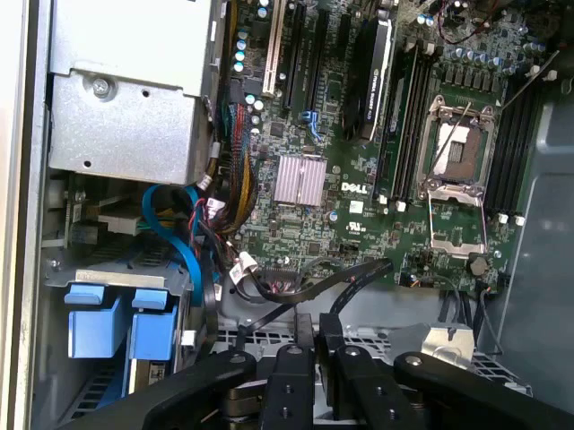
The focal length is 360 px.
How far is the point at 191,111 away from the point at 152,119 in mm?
18

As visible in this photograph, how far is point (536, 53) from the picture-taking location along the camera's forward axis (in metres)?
0.346

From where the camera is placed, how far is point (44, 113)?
0.156 m

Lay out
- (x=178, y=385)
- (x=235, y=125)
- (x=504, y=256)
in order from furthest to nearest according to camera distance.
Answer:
(x=504, y=256)
(x=235, y=125)
(x=178, y=385)

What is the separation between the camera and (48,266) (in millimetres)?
182

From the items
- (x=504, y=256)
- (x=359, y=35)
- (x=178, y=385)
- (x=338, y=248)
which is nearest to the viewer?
(x=178, y=385)

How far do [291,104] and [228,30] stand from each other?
77 mm

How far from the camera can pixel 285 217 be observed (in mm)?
332

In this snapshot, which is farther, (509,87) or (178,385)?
(509,87)

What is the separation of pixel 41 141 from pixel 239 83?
143 millimetres

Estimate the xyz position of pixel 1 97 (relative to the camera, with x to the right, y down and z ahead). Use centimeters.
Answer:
(-12.0, -5.1, 14.7)

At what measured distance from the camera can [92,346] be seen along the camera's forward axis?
0.185m

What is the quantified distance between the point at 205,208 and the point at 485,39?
309 mm

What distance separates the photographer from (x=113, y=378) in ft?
0.911

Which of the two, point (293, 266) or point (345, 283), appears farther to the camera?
point (345, 283)

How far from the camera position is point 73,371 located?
237 millimetres

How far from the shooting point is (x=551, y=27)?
344mm

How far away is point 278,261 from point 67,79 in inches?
8.65

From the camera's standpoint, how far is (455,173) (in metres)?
0.351

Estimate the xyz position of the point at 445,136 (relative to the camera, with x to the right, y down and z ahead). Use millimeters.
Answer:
(154, -80, 344)

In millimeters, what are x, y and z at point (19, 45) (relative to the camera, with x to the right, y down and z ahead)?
(-112, -73, 147)

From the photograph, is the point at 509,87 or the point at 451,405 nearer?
the point at 451,405
